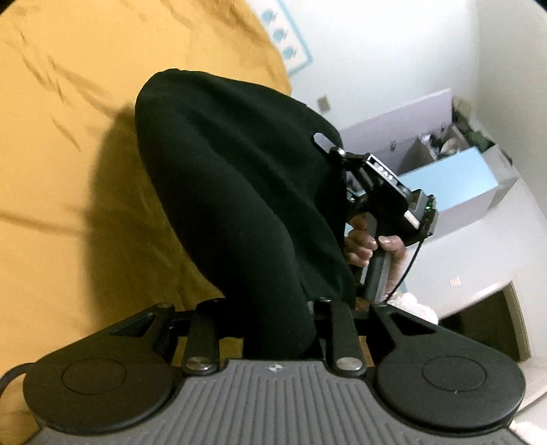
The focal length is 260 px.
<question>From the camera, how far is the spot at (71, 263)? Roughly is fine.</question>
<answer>Approximately 16 centimeters.</answer>
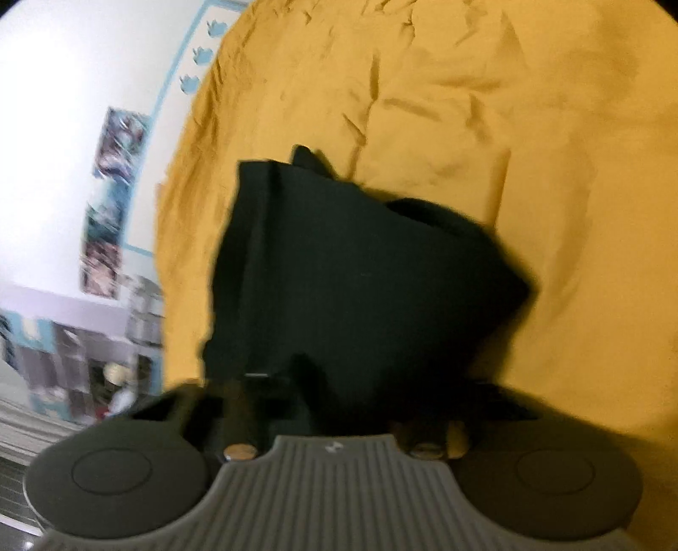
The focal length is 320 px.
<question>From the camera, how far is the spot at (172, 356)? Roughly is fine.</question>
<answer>Approximately 112 centimeters.</answer>
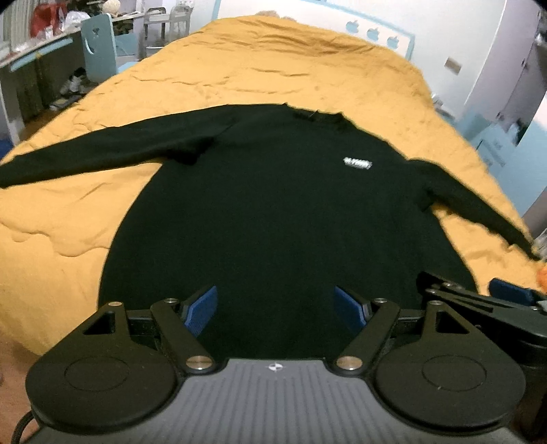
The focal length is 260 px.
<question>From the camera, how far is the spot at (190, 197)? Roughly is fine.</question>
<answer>Approximately 41 centimeters.</answer>
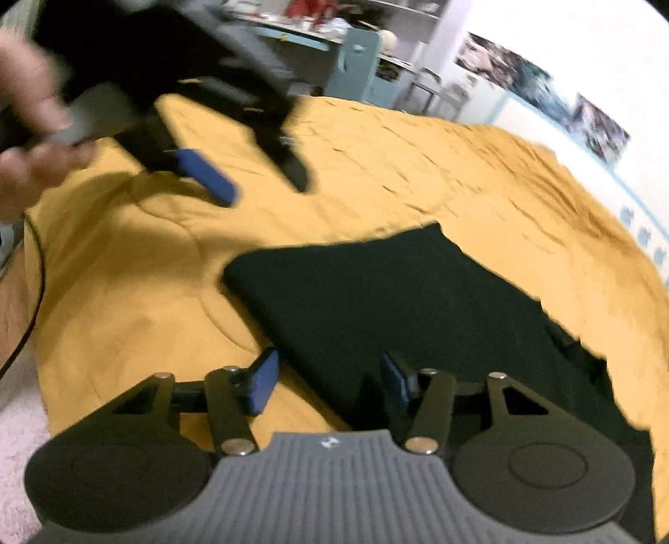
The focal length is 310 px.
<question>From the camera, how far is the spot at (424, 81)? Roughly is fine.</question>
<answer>Approximately 163 centimeters.</answer>
